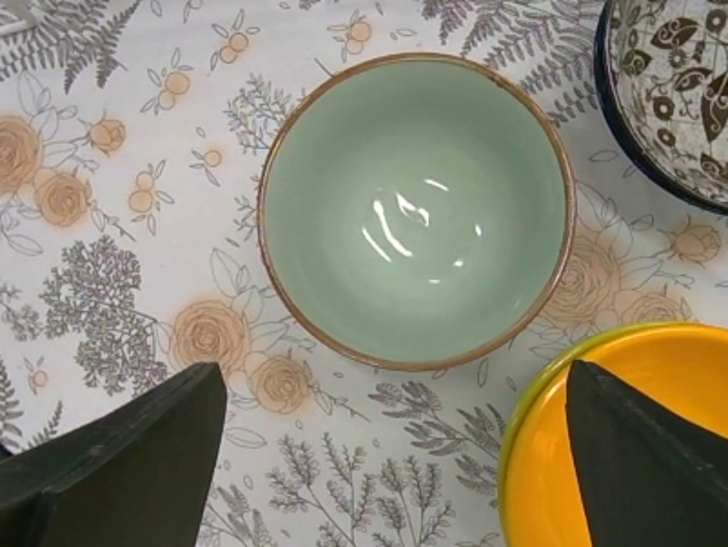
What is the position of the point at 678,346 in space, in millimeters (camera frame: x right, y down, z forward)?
(99, 23, 219)

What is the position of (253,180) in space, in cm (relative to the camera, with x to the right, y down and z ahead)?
(-5.3, -4.4, 34.6)

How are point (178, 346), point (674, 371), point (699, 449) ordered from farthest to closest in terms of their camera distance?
point (178, 346), point (674, 371), point (699, 449)

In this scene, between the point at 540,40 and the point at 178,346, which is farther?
the point at 178,346

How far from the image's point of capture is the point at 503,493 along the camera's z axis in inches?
8.52

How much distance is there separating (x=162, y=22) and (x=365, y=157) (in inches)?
5.63

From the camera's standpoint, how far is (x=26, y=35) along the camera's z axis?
0.377m

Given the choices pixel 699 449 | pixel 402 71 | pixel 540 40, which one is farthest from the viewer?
pixel 540 40

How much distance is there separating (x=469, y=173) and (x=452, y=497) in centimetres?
14.3

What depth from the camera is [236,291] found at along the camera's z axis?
0.343m

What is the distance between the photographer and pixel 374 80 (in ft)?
0.909

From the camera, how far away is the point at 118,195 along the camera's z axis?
0.359 m

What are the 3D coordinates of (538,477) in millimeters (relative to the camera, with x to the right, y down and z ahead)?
(55, 64, 219)

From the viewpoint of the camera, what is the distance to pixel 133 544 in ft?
0.332

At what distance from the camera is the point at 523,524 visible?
0.212 meters

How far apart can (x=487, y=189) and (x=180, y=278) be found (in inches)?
6.12

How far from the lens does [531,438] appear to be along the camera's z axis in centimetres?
21.3

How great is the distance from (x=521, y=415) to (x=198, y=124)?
0.217 m

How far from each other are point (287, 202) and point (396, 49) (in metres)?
0.104

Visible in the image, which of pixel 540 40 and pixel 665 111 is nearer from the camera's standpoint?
pixel 665 111

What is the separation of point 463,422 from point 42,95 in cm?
26.7

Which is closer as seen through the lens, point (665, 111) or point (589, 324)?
point (665, 111)

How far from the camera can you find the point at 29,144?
371 mm
